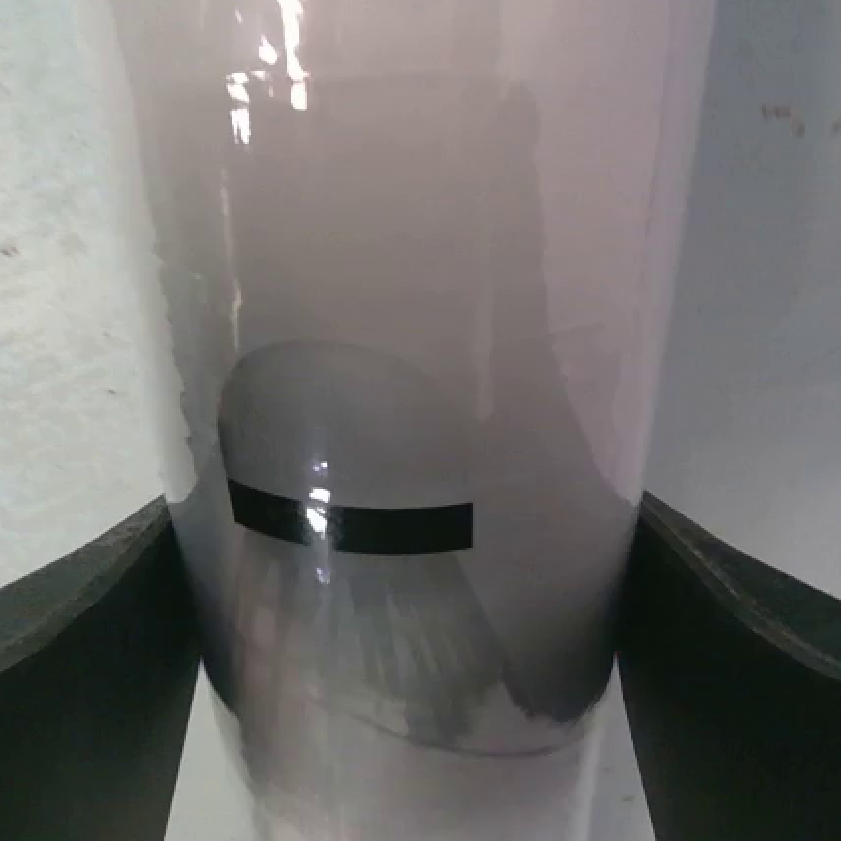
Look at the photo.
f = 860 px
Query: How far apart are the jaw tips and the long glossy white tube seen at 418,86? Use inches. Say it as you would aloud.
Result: Three inches.
